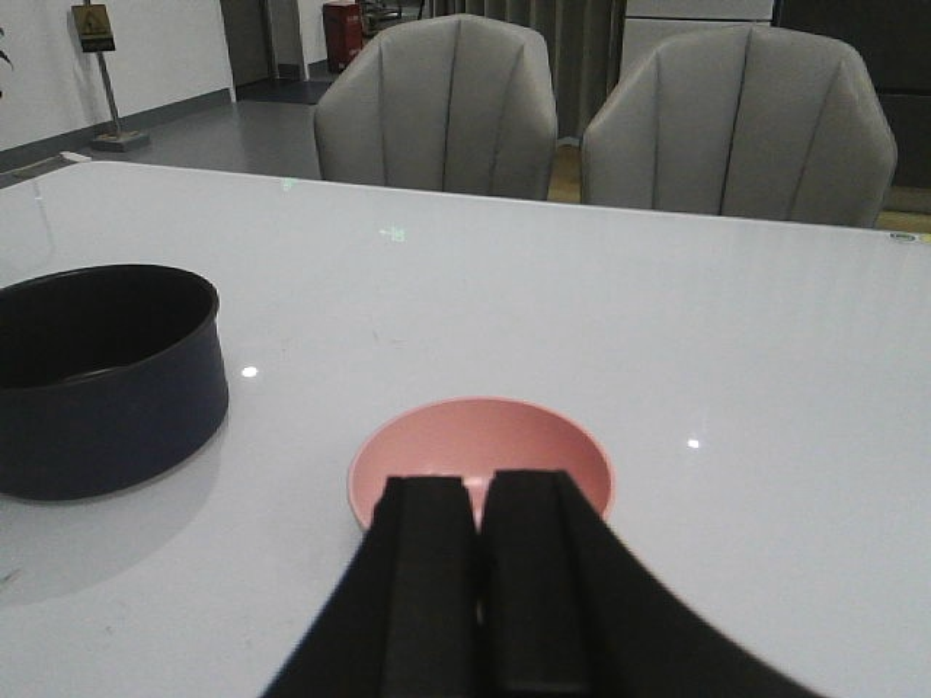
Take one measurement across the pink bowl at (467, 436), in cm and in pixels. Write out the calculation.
Actual span ≈ 13.7 cm
Edges: (351, 465), (604, 453)
Span in the image = √((604 - 351)² + (465 - 453)²) = 253 px
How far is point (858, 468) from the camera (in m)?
0.456
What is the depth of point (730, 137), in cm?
124.4
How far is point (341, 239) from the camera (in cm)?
81.3
